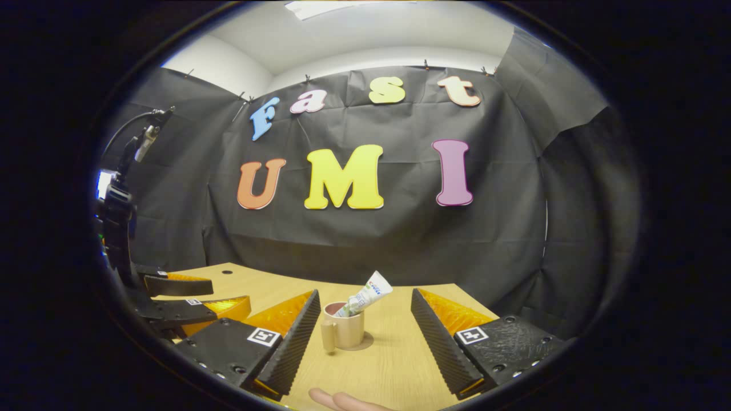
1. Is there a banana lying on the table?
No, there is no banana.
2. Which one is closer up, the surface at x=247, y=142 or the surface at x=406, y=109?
the surface at x=406, y=109
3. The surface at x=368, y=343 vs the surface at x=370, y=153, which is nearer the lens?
the surface at x=368, y=343
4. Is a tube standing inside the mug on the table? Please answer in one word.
Yes
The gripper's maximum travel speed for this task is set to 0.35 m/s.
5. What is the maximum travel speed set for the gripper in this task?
0.35 m/s
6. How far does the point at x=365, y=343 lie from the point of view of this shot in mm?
298 mm
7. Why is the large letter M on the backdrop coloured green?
The large letter M is not green; it is yellow.
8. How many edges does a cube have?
A cube has twelve edges.
